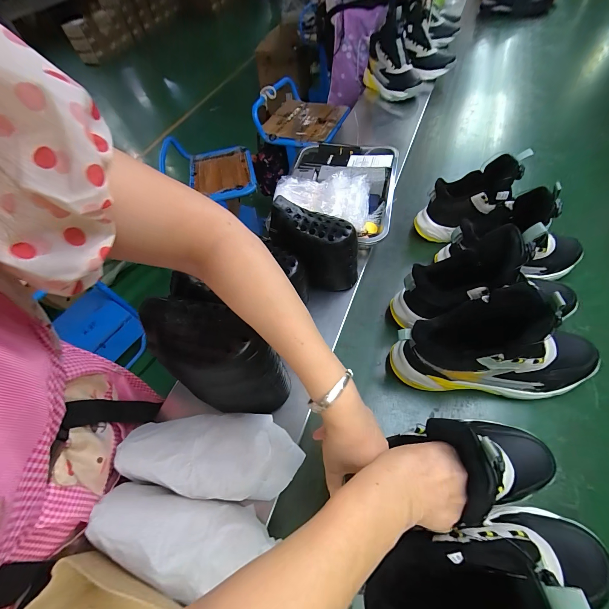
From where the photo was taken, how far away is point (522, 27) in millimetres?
1167

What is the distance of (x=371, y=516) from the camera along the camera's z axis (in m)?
0.213

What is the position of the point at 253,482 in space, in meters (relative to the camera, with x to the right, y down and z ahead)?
(-0.061, 0.215, 0.338)

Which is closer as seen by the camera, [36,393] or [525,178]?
[36,393]

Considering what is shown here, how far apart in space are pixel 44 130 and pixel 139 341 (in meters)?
1.255

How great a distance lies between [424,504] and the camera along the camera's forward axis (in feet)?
0.808

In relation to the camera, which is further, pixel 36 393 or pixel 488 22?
pixel 488 22

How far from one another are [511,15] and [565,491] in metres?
1.743

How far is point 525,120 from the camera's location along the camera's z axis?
810 mm

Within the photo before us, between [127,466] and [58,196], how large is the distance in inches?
13.14

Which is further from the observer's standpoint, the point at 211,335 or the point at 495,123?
the point at 495,123

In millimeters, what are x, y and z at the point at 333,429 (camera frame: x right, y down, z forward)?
(28, 122, 271)

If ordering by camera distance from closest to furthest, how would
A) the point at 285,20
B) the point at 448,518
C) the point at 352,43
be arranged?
the point at 448,518, the point at 352,43, the point at 285,20

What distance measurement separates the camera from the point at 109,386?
405 millimetres

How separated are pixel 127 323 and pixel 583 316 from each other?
56.76 inches

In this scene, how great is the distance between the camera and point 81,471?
327 mm

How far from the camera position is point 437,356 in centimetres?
38.3

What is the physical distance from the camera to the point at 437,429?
11.57 inches

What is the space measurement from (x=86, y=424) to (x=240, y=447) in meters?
0.193

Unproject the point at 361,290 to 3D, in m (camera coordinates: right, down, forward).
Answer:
(0.114, -0.027, 0.554)

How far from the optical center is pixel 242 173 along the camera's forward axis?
1.252m

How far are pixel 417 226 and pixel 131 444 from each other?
2.117 feet

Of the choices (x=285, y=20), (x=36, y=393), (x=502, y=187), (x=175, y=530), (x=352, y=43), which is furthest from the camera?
(x=285, y=20)
